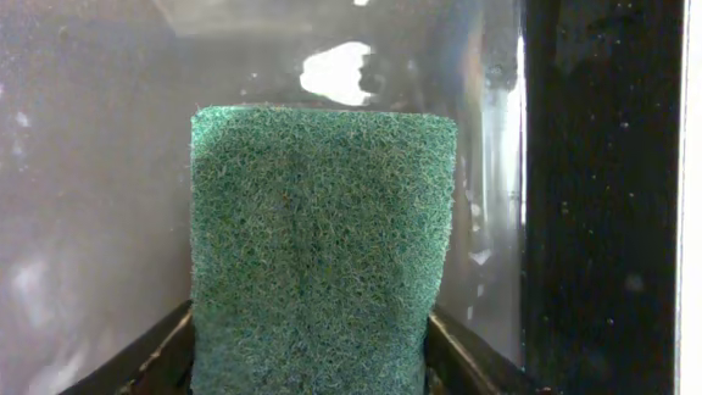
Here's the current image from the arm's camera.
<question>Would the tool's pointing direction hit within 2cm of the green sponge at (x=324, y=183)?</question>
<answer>No.</answer>
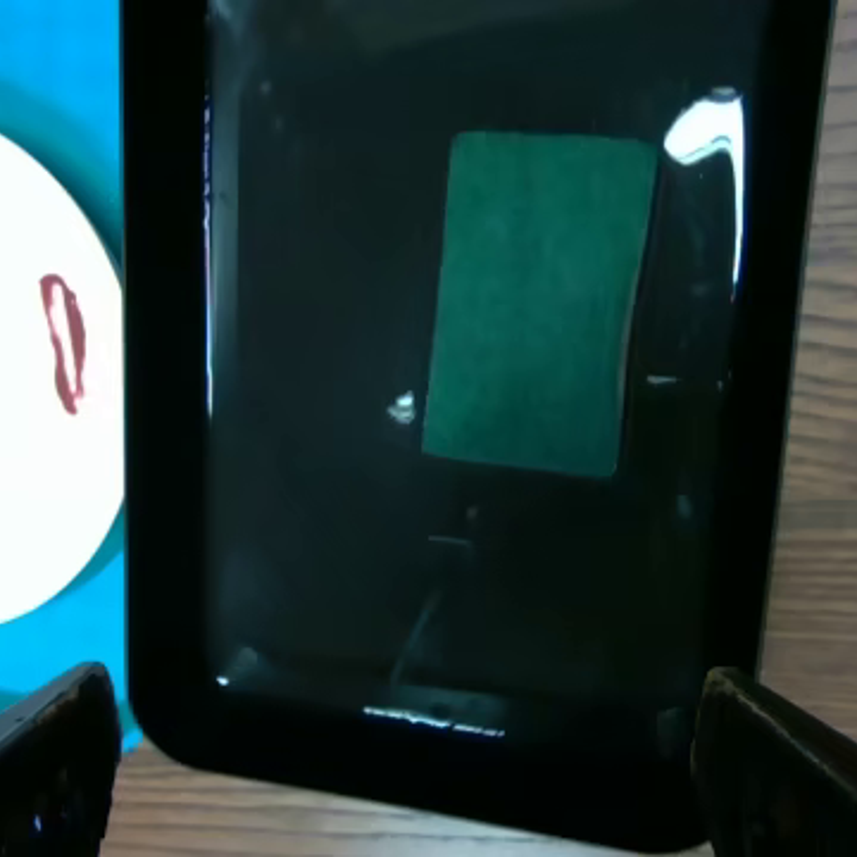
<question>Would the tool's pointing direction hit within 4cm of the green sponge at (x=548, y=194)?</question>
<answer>No.</answer>
